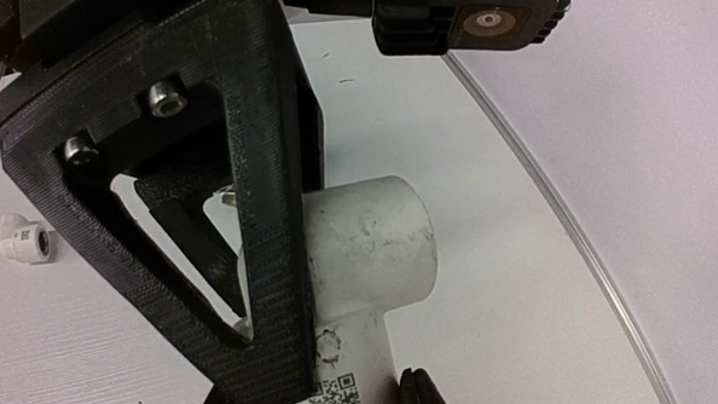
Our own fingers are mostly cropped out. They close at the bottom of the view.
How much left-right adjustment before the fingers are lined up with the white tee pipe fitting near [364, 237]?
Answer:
The off-center distance of the white tee pipe fitting near [364, 237] from the gripper centerline is 0.1 inches right.
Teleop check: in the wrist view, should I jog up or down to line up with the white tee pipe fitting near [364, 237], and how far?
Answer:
Aligning the fingers with the white tee pipe fitting near [364, 237], as seen in the wrist camera, takes a vertical move of 1.5 inches up.
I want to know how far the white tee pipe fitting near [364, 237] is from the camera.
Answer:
The depth of the white tee pipe fitting near [364, 237] is 3.4 inches.
